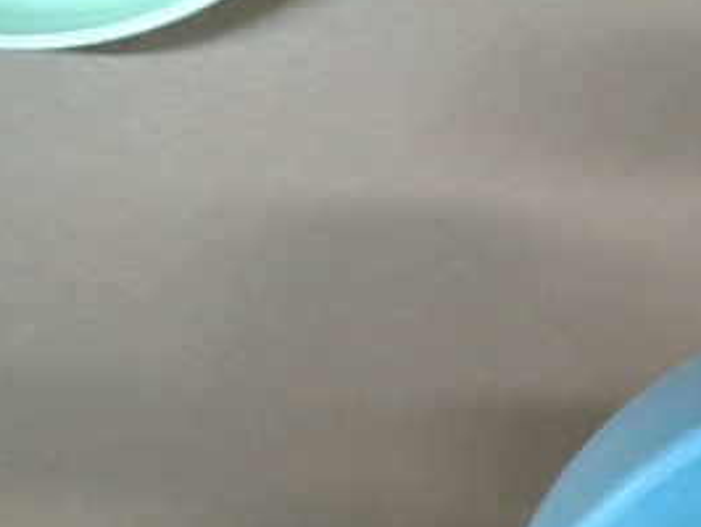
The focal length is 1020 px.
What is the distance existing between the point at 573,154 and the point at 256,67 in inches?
3.26

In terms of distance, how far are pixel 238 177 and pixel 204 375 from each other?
5.6 cm

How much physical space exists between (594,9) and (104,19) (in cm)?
11.6

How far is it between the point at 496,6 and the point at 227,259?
0.10 m

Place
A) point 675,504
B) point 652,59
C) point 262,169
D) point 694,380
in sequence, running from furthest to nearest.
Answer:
point 262,169, point 652,59, point 675,504, point 694,380

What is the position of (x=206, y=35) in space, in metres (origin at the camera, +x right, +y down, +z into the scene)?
(-0.034, -0.056, 0.273)

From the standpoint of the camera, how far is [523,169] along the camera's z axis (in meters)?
0.27

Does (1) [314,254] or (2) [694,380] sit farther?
(1) [314,254]

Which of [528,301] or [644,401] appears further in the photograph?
[528,301]

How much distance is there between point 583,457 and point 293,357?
0.494 feet

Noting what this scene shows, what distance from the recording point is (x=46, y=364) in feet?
0.99

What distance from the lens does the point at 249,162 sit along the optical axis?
0.28m

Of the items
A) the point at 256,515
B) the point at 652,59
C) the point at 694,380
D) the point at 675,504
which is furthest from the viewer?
the point at 256,515

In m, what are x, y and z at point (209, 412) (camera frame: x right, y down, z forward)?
(-0.038, 0.042, 0.297)

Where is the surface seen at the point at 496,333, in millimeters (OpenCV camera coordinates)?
(40, 19, 278)

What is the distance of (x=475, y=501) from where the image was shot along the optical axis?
28.9 cm

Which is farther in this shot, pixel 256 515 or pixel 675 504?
pixel 256 515

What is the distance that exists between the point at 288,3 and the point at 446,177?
0.188 ft

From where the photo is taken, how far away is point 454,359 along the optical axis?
281mm

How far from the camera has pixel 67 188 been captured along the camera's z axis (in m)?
0.29

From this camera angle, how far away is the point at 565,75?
0.26 m

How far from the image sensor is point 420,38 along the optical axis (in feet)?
0.87

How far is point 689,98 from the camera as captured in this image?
0.26 metres
